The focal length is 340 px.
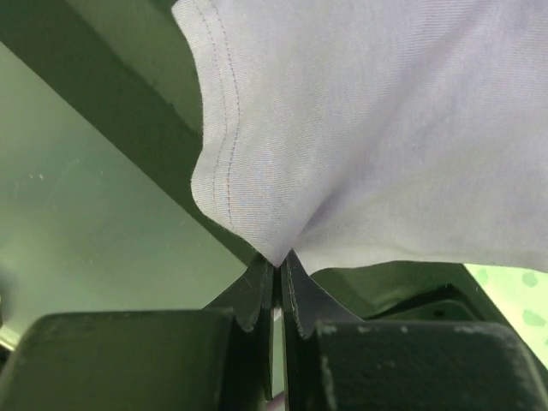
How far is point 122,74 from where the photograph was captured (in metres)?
0.161

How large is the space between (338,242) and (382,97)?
7.0cm

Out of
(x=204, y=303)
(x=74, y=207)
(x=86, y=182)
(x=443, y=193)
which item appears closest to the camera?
(x=443, y=193)

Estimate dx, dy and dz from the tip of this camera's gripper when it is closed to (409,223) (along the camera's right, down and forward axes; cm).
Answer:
(6.3, -1.2, 1.1)

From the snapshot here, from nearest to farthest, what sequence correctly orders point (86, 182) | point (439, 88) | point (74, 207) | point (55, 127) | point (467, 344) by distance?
point (467, 344), point (439, 88), point (55, 127), point (86, 182), point (74, 207)

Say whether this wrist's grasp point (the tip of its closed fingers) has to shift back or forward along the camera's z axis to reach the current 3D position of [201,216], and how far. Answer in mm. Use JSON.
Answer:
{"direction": "forward", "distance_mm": 57}

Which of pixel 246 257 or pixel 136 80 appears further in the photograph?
pixel 246 257

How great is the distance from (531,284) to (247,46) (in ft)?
0.618

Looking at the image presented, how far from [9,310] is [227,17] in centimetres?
42.8

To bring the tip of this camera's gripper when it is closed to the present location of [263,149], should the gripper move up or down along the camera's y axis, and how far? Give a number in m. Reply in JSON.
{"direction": "up", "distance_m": 0.041}

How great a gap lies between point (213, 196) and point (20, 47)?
0.136 metres

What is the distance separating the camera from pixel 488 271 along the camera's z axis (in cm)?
18.2

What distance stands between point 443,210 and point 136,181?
0.171 m

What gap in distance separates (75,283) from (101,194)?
13.6cm

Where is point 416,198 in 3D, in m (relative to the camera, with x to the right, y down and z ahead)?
(0.062, -0.006, 0.154)

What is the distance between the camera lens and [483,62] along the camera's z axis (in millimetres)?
123

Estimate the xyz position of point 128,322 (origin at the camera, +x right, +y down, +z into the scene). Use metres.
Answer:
(-0.015, 0.011, 0.033)

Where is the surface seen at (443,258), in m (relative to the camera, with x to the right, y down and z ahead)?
(0.084, 0.024, 0.172)

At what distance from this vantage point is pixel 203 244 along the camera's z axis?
22.4cm

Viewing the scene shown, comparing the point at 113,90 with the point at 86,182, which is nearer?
the point at 113,90

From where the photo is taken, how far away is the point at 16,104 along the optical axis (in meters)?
0.193

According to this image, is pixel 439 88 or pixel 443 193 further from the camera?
pixel 443 193

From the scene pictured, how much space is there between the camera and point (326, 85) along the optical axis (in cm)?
12.8

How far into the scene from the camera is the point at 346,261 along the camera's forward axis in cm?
17.8

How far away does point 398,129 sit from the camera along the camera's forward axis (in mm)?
139

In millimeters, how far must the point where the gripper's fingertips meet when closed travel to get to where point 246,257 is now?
74

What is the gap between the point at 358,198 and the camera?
0.497 ft
